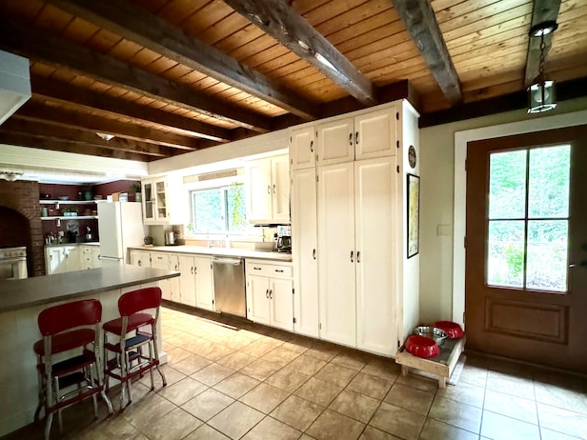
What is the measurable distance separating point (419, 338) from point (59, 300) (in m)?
2.87

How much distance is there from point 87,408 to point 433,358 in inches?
107

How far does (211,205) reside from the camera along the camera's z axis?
5.00 meters

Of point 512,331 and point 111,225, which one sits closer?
point 512,331

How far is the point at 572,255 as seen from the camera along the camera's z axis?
7.78ft

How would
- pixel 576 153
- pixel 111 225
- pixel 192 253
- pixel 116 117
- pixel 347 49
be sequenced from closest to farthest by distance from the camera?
pixel 347 49 → pixel 576 153 → pixel 116 117 → pixel 192 253 → pixel 111 225

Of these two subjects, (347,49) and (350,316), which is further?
(350,316)

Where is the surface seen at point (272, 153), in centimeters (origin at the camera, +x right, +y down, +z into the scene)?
(-27, -84, 356)

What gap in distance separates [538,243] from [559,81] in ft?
4.50

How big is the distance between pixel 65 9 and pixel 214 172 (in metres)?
3.51

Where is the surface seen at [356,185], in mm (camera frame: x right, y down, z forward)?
(609, -335, 2707)

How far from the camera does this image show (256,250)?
4.12 metres

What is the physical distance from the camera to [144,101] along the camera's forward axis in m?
2.73

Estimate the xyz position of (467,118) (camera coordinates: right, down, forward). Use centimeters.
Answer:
(168, -98, 272)

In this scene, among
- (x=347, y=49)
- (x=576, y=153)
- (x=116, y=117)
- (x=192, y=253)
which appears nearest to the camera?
(x=347, y=49)

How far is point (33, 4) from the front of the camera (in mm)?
1431

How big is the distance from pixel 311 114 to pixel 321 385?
248 centimetres

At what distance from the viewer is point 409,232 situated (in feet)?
8.63

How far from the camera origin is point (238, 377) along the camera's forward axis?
2469mm

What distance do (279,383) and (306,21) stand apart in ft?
8.65

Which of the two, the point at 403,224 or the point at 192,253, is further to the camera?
the point at 192,253

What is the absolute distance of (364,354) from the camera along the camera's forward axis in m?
2.82

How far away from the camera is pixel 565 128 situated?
7.72ft
